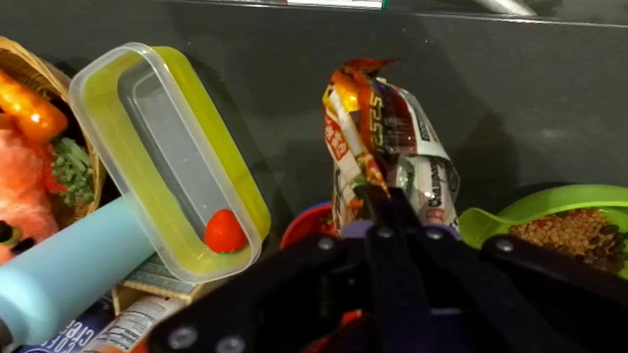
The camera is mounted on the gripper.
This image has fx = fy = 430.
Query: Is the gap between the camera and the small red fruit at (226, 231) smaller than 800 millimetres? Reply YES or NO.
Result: YES.
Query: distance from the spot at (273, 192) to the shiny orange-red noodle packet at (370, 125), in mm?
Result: Around 290 millimetres.
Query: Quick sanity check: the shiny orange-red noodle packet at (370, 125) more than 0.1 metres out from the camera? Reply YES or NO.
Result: YES.
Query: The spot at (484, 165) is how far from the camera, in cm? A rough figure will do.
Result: Around 38 centimetres.
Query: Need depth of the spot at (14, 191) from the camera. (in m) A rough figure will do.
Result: Around 0.43 metres.
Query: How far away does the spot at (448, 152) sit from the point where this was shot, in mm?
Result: Around 388 millimetres.
